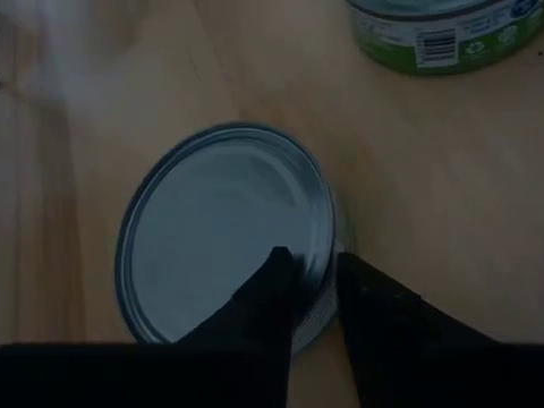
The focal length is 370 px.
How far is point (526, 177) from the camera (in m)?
0.121
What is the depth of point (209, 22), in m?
0.209
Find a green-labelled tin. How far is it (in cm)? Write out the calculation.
Position in the image: (428, 37)
Opposite edges: (356, 37), (534, 37)
Apparent size = 534 − 356 = 178 px
Physical size ≈ 6.3 cm
Distance = focal length × physical size ÷ apparent size = 370 × 6.3 ÷ 178 = 13.1 cm
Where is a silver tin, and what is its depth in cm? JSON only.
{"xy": [235, 197], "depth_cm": 12.5}
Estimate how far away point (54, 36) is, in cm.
27.5
